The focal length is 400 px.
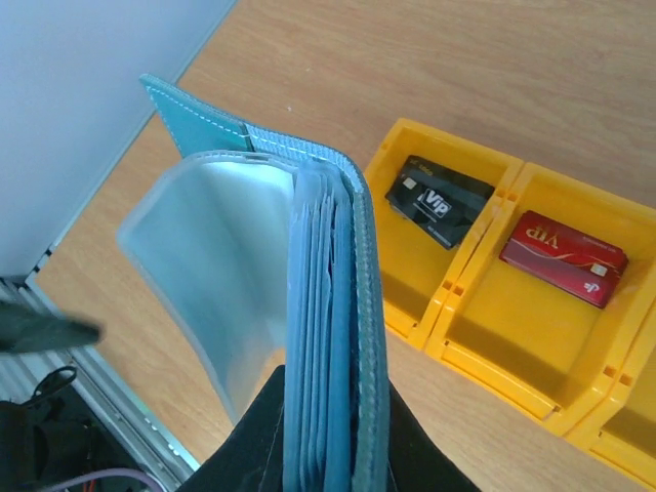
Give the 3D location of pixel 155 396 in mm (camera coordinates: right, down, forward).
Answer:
(-194, 175, 458)

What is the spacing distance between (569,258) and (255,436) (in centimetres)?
37.1

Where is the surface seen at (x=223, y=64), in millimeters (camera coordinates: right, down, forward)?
(-147, -261, 584)

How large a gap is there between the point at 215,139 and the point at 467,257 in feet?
0.81

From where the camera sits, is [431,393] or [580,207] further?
[431,393]

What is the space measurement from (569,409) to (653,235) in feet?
0.48

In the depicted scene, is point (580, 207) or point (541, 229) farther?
point (541, 229)

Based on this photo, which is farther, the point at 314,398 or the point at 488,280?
the point at 488,280

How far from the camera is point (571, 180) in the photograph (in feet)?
1.03

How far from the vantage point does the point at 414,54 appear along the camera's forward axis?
0.49 metres

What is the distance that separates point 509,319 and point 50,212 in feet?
2.15

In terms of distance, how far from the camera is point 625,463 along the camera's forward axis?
28.6 centimetres

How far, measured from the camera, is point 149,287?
1.659 feet

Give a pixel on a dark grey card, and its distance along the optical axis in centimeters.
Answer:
(439,200), 38.5 centimeters

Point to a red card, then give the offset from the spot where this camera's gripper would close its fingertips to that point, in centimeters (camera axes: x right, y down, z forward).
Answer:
(564,258), offset (21.2, -2.0, 26.0)

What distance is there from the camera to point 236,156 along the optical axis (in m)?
0.12

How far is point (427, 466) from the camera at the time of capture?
0.05 metres

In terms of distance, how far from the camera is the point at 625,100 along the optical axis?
395 millimetres

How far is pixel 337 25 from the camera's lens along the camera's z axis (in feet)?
1.77
